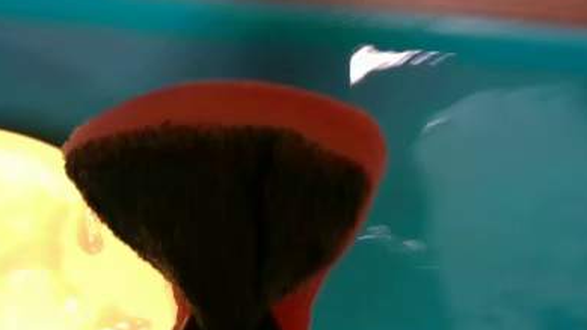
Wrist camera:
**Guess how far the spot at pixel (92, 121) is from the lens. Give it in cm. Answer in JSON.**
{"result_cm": 20.2}

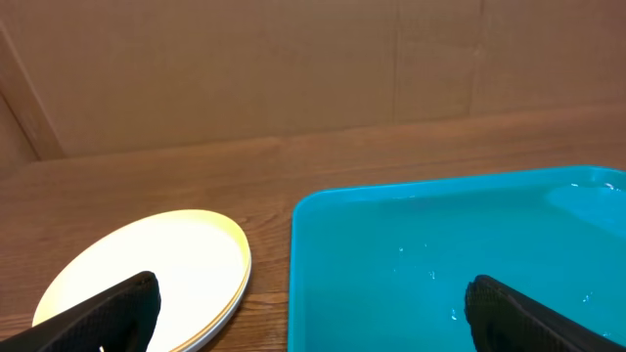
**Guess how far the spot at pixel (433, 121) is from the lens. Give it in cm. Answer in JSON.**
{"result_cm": 60.0}

